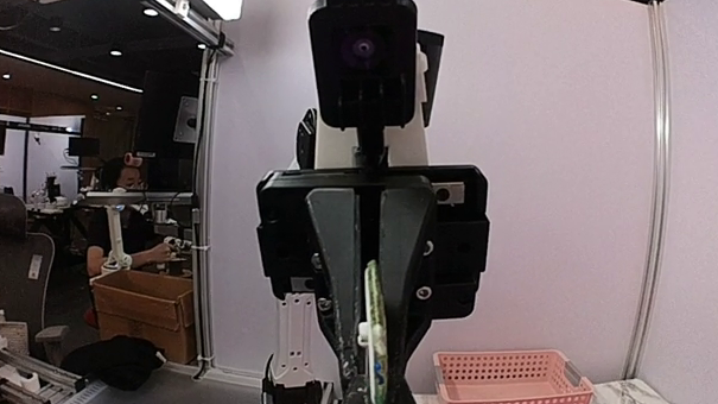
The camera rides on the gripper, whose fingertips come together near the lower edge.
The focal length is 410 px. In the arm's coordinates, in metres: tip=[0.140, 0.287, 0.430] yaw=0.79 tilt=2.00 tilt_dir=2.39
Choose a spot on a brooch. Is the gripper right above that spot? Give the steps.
Brooch: at (374, 345)
Where the gripper would land: (377, 391)
Gap right in the image ≈ -0.001 m
Gap up in the image ≈ -0.001 m
Image right, in the arm's axes = (cos(yaw), sin(yaw)) = (cos(0.79), sin(0.79)) = (0.704, 0.710)
Image up, in the arm's axes = (-sin(yaw), cos(yaw)) = (-0.710, 0.704)
Move = gap right × image right + gap up × image up = -0.001 × (0.704, 0.710) + (-0.001) × (-0.710, 0.704) = (0.000, -0.001) m
Target = tip + move = (0.140, 0.287) + (0.000, -0.001) = (0.140, 0.286) m
Distance to move = √(0.000² + (-0.001)²) = 0.001 m
Lined up (within 0.02 m)? 0.001 < 0.02, so yes
